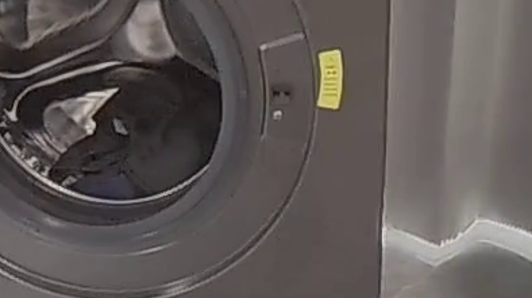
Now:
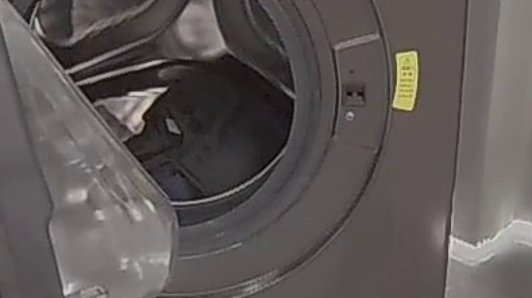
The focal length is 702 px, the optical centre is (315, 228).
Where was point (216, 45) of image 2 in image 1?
[165, 47]
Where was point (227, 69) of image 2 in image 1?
[175, 70]
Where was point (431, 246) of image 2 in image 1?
[366, 244]
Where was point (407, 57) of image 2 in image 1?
[330, 57]
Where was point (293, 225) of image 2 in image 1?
[228, 223]
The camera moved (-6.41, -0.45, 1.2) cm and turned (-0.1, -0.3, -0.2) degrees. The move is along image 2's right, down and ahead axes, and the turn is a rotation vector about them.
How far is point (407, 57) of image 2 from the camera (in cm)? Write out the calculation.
Same point in image 1: (330, 57)
Lens distortion: small
Corrected for the turn = (330, 57) rotated by (0.1, 0.3, 0.2) degrees = (334, 56)
Shift in x = 334 − 407 = -73 px
Pixels from centre = 334 − 315 = 19 px
Depth = (focal length × move right − pixels from centre × move ahead) / shift = (702 × (-6.41) − 19 × 1.2) / (-73) = (-4499.82 − 22.8) / (-73) = -4522.62 / (-73) = 62.0 cm
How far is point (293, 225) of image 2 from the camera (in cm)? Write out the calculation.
Same point in image 1: (228, 223)
Lens distortion: small
Corrected for the turn = (228, 223) rotated by (0.1, 0.3, 0.2) degrees = (232, 221)
Shift in x = 232 − 293 = -61 px
Pixels from centre = 232 − 315 = -83 px
Depth = (focal length × move right − pixels from centre × move ahead) / shift = (702 × (-6.41) − (-83) × 1.2) / (-61) = (-4499.82 − (-99.6)) / (-61) = -4400.22 / (-61) = 72.1 cm
